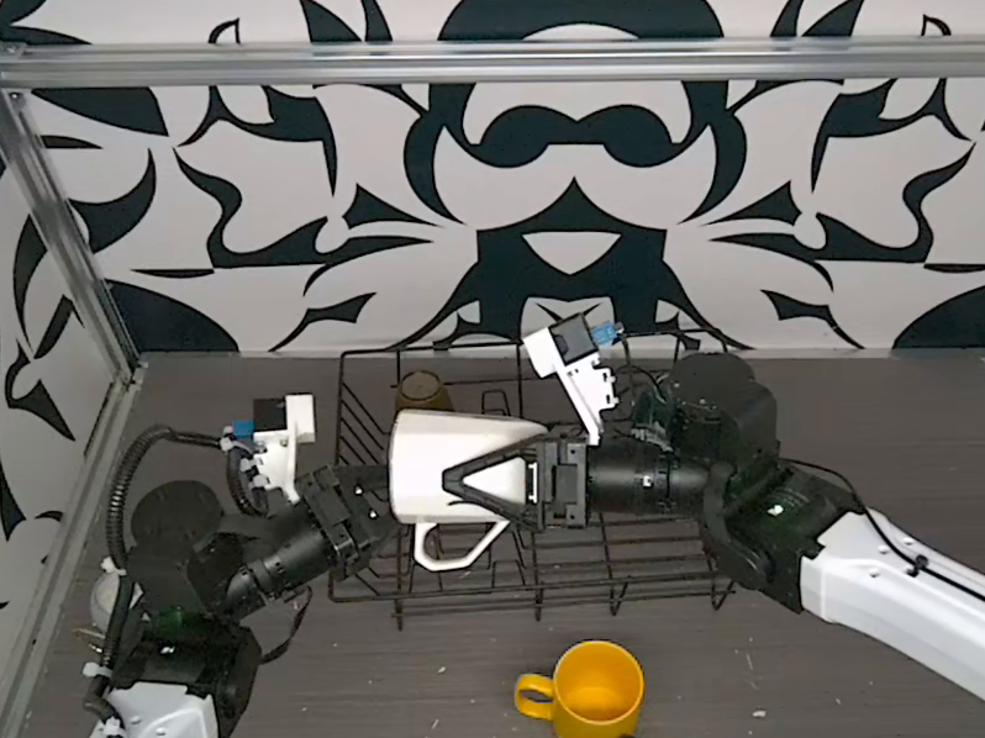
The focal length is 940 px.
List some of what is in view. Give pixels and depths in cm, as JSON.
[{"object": "yellow mug", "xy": [593, 695], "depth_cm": 91.8}]
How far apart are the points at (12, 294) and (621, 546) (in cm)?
73.1
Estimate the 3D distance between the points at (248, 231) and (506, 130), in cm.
34.5
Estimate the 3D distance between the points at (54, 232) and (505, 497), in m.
0.76
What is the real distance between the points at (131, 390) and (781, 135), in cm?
87.5
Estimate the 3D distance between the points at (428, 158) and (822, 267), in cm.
50.9
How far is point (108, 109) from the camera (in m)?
1.00
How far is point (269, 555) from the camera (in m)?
0.67
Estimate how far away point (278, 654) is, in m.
0.69
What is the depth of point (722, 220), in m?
1.12
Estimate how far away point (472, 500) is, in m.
0.65
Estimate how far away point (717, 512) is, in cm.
61.9
